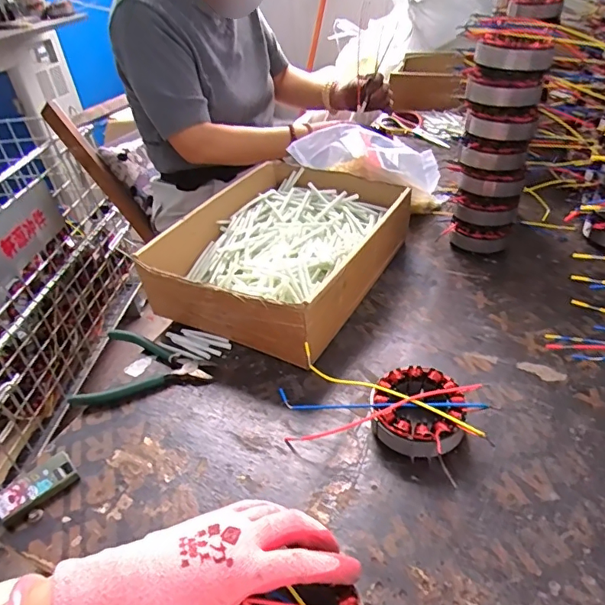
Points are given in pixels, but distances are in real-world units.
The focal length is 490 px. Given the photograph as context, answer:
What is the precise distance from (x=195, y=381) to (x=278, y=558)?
0.26 meters

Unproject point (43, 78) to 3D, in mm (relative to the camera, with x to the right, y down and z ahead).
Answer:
(-870, -755, 1635)

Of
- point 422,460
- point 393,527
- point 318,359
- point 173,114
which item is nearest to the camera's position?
point 393,527

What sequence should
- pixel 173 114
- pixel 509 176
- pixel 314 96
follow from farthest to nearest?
pixel 314 96
pixel 173 114
pixel 509 176

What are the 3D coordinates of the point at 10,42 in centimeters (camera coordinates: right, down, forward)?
(-89.9, -80.0, 149.4)

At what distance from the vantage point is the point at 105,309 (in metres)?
1.31

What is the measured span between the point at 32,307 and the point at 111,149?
1.268 ft

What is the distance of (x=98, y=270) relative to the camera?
1.27 m

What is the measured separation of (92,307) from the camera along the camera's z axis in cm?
123.8

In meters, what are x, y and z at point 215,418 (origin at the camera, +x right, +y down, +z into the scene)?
(-0.088, 0.118, 0.492)

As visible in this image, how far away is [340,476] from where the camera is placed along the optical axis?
43.1cm

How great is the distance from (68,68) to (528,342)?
1.80m

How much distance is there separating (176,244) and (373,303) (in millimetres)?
263

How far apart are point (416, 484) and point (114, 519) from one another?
26.0 centimetres

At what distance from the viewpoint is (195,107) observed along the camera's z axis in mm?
876

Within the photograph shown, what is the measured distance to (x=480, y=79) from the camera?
1.953 feet

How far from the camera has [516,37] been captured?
1.861ft

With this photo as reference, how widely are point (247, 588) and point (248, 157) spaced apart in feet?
2.61

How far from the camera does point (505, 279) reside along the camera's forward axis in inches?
25.41

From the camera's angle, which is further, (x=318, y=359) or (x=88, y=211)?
(x=88, y=211)

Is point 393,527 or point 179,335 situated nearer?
point 393,527

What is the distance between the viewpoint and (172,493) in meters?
0.43

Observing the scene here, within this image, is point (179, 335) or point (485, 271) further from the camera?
point (485, 271)
